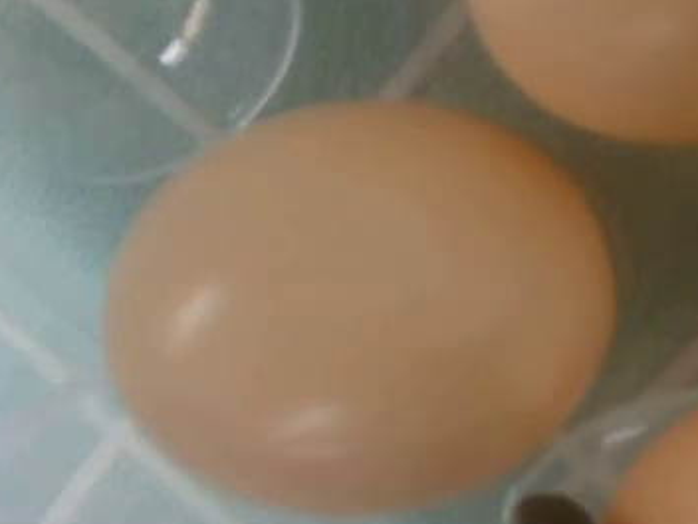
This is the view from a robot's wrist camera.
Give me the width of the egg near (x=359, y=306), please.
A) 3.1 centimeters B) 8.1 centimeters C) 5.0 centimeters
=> C) 5.0 centimeters
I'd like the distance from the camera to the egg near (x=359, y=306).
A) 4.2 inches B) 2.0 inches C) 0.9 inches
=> A) 4.2 inches
